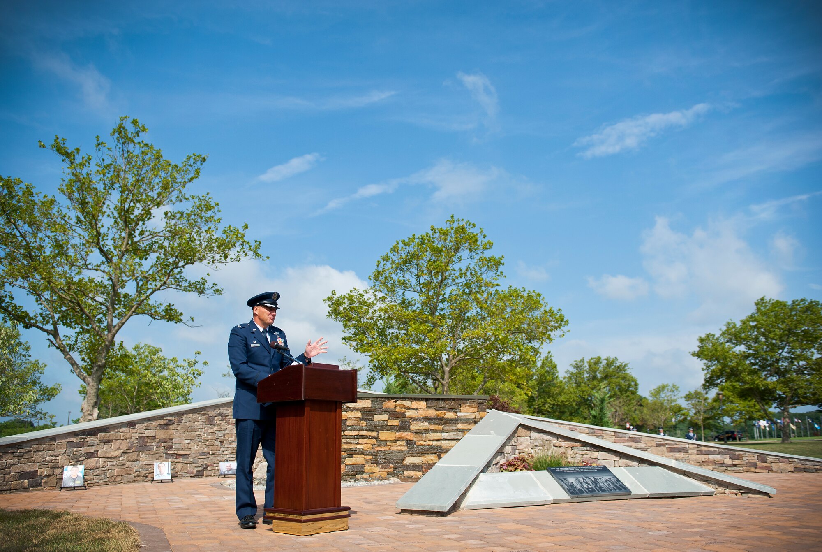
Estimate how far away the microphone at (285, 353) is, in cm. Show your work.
Edge pixels: (272, 342), (302, 363)
Physical size across the view ≈ 31.2 cm
Size in pixels = sqrt((302 - 272)^2 + (363 - 342)^2) = 37 px
Focal length ≈ 540 px
Distance = focal length * physical size / size in pixels = 540 * 31.2 / 37 = 455.4 cm
